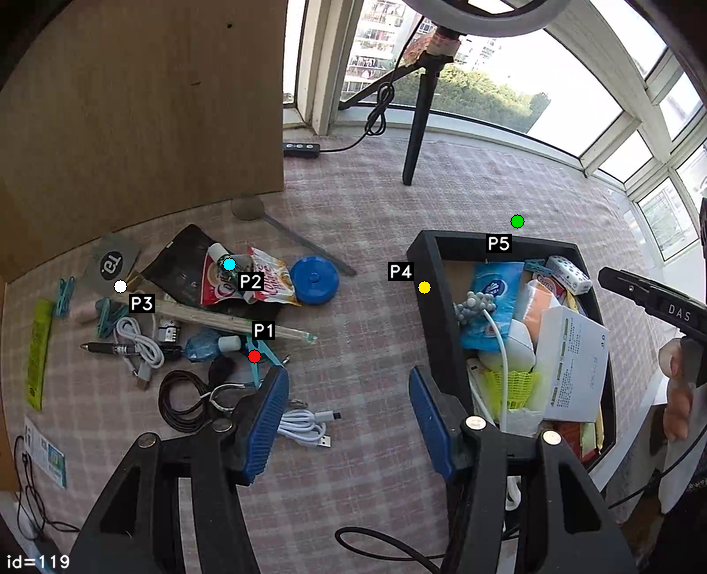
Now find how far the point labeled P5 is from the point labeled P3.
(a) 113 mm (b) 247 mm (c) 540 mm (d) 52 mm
c

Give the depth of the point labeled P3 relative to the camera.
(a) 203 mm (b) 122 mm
a

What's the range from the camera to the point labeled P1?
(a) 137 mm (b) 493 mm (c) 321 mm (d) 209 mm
d

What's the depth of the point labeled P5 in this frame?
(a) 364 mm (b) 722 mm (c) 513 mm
a

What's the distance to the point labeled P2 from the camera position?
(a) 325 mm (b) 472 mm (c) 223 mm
c

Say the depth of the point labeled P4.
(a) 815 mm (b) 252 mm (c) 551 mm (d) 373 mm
b

